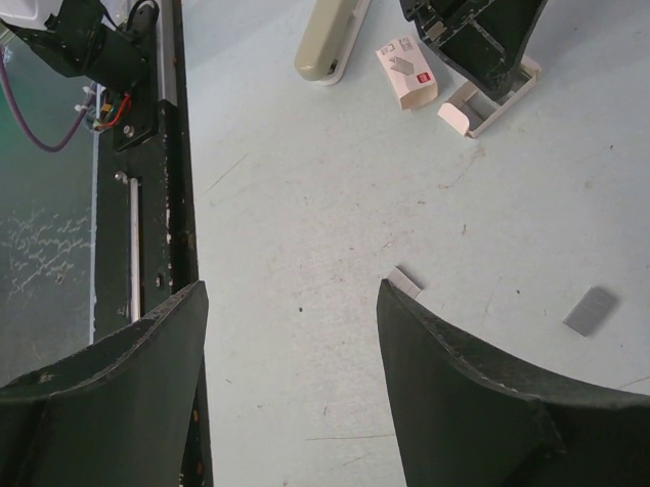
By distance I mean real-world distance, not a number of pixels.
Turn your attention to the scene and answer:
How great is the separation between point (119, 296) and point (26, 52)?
22.04 inches

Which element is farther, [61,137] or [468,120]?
[61,137]

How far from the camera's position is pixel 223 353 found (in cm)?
38.0

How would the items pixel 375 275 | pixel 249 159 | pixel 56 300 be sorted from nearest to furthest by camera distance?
pixel 375 275, pixel 249 159, pixel 56 300

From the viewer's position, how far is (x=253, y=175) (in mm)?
411

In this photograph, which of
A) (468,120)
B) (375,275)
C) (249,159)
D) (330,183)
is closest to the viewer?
(468,120)

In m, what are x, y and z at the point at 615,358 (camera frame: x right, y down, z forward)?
(0.160, 0.064, 0.253)

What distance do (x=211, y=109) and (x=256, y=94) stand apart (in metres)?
0.060

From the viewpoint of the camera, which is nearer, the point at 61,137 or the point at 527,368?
the point at 527,368

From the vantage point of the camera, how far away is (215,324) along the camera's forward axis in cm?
39.2

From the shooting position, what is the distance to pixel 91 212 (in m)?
0.516

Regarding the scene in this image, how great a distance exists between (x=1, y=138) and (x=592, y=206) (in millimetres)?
826

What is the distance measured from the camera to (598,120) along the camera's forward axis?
0.285 m

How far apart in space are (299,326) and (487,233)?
0.512ft

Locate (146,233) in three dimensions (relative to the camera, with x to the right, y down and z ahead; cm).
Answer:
(-19.2, -1.1, 46.3)

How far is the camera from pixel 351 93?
38.0 cm

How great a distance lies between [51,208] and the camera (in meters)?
0.564

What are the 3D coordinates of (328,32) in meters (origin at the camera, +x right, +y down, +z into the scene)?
(0.002, -0.172, 0.359)

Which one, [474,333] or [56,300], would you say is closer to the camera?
[474,333]

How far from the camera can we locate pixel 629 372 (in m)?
0.249

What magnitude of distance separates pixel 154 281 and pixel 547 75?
1.255ft

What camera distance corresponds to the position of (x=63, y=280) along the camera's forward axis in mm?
512

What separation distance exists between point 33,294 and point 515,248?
1.831ft
